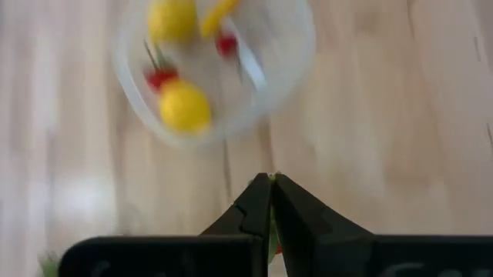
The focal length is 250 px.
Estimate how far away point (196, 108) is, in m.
0.226
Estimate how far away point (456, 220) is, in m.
0.206
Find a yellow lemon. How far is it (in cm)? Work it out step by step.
Location: (183, 103)
Endpoints: (179, 80), (189, 131)
Apparent span = √((189 − 179)² + (131 − 80)²) = 52 px
Physical span ≈ 5.0 cm
Distance from the camera = focal length × physical span / apparent span = 250 × 5.0 / 52 = 24.0 cm
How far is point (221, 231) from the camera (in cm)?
6.0
